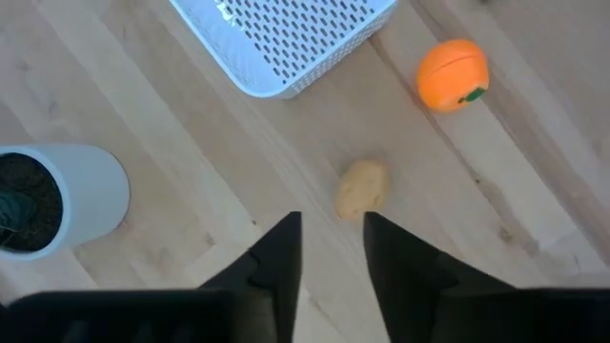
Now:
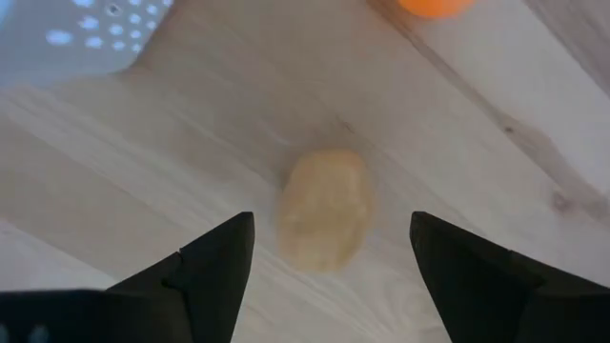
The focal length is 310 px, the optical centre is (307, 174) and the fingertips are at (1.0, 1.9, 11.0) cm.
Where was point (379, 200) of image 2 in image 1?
[395, 203]
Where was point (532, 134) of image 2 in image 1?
[491, 187]
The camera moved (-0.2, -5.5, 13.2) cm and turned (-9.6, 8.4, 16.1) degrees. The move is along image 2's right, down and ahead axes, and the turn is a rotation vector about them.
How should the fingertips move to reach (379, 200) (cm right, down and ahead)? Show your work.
Match in image 1: (395, 203)
Lens distortion: small
Without the rotation = (395, 203) rotated by (9.6, -8.4, -16.1) degrees = (346, 133)
Shift in y = 133 − 200 = -67 px
Pixels from centre = 133 − 174 = -41 px
Depth = (focal length × move down − pixels from centre × move ahead) / shift = (310 × (-5.5) − (-41) × 13.2) / (-67) = (-1705 − (-541.2)) / (-67) = -1163.8 / (-67) = 17.4 cm
Right of the camera = (x − centre x) × depth / focal length = (379 − 307) × 17.4 / 310 = 4.0 cm
Down from the camera = (y − centre y) × depth / focal length = (200 − 174) × 17.4 / 310 = 1.5 cm
Offset = (right, down, depth) − fingertips = (4.0, 1.5, 17.4) − (1.0, 1.9, 11.0) = (3.0, -0.4, 6.4) cm
Would the fingertips close on that exact spot? no
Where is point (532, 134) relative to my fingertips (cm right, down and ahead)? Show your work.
Match in image 1: (491, 187)
Lens distortion: small
Without the rotation = (491, 187) rotated by (9.6, -8.4, -16.1) degrees = (427, 93)
Shift in x = 427 − 532 = -105 px
Pixels from centre = 427 − 307 = 120 px
Depth = (focal length × move right − pixels from centre × move ahead) / shift = (310 × (-0.2) − 120 × 13.2) / (-105) = (-62 − 1584) / (-105) = -1646 / (-105) = 15.7 cm
Right of the camera ≈ 11.6 cm
Down from the camera ≈ -2.0 cm
Offset = (right, down, depth) − fingertips = (11.6, -2.0, 15.7) − (1.0, 1.9, 11.0) = (10.6, -3.9, 4.7) cm
Would the fingertips close on that exact spot? no
